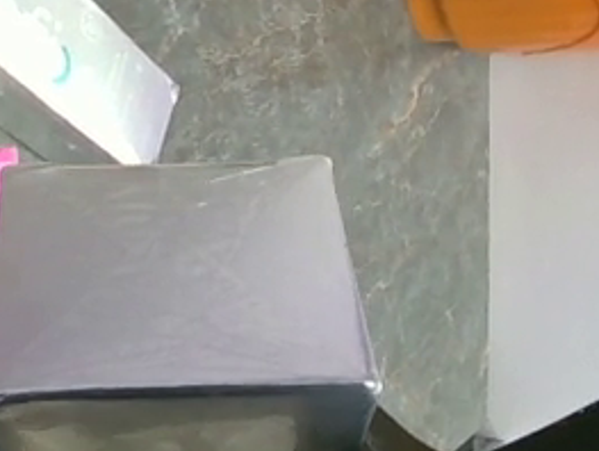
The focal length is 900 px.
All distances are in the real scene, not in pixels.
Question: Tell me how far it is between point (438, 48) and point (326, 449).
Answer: approx. 63.7 cm

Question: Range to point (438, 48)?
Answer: approx. 71.2 cm

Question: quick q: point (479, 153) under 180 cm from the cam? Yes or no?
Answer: yes

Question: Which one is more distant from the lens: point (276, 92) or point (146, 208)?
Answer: point (276, 92)

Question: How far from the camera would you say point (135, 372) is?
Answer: approx. 9.3 cm

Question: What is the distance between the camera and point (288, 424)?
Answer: approx. 9.9 cm

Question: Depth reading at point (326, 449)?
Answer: approx. 10.5 cm

